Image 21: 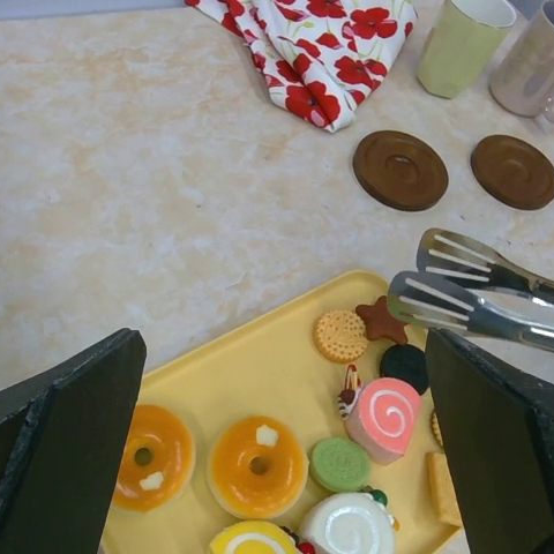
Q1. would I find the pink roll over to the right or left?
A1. right

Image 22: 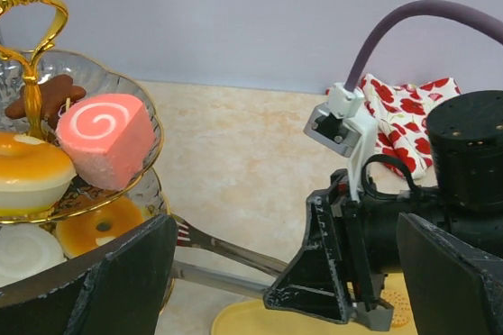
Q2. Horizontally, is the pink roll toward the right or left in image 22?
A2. left

